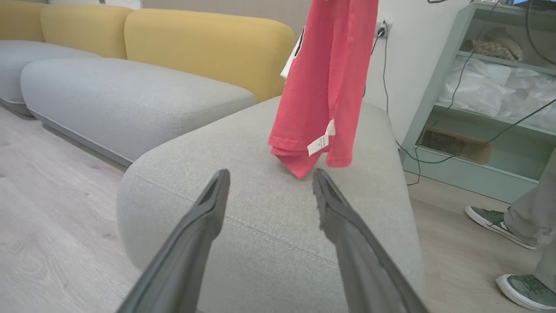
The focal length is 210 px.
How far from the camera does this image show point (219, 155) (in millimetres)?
422

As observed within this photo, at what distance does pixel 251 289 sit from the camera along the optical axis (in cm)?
31.0

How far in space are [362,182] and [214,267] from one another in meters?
0.297

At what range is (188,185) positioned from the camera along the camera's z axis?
0.363 meters

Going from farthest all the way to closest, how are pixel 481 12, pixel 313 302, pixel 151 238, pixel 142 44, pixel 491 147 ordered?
pixel 142 44 → pixel 491 147 → pixel 481 12 → pixel 151 238 → pixel 313 302

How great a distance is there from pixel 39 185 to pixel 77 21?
1467 millimetres

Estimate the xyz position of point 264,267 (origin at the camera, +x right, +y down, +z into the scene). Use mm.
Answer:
(-17, 166, 296)

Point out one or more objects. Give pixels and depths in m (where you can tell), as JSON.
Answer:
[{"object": "red garment", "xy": [326, 87]}, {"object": "seat", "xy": [217, 152], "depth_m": 0.434}]

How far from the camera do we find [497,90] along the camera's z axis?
0.965 meters

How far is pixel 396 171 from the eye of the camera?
0.491 m

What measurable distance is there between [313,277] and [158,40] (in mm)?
1529

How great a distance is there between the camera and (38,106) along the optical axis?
999mm

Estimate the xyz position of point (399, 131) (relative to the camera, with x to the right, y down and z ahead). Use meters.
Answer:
(0.819, -0.116, 1.406)

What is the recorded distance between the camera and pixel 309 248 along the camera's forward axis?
0.966ft

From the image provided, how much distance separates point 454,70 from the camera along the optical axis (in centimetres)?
104.3

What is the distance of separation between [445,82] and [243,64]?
1.054 m

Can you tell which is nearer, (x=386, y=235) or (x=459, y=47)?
(x=386, y=235)

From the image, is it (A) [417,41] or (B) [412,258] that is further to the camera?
(A) [417,41]
